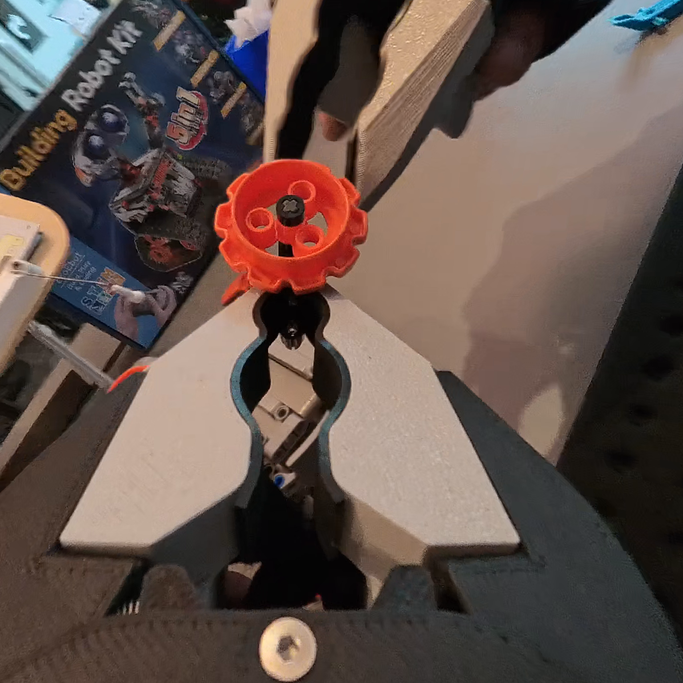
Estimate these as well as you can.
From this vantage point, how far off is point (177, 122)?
46.4 cm
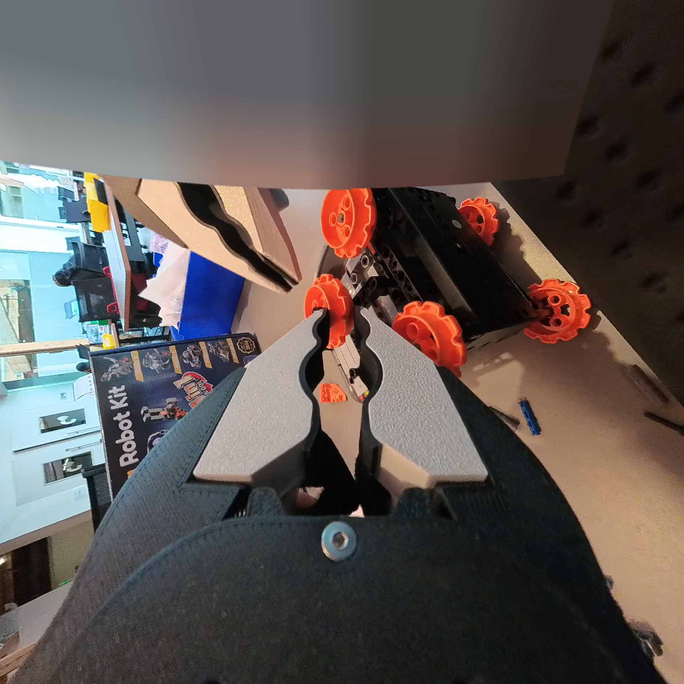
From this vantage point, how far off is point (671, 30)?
12.9 cm
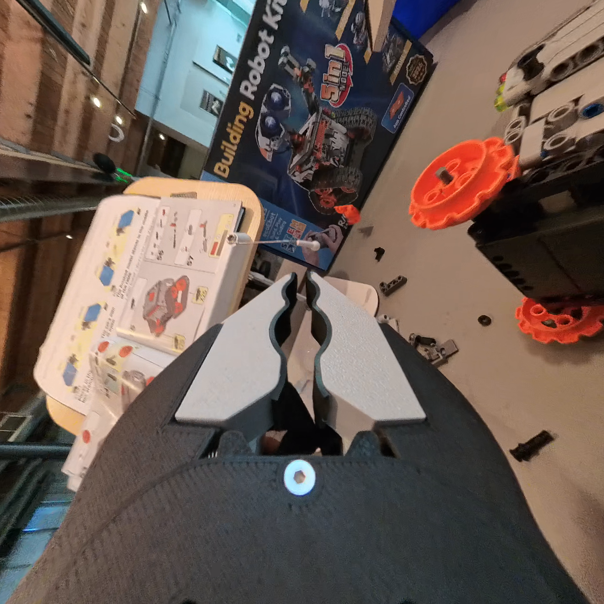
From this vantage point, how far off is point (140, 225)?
33.3 cm
